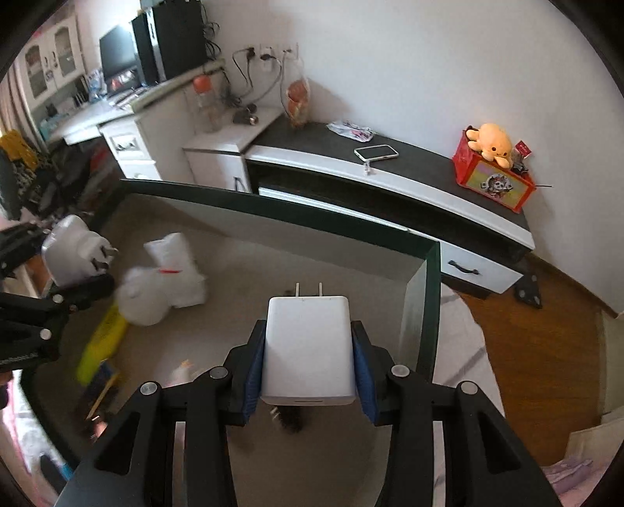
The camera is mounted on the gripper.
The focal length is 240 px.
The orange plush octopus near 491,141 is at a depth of 56.0cm.
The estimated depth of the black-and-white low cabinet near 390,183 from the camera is 71.6cm.
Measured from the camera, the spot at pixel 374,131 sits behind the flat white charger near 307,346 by 80.4cm.
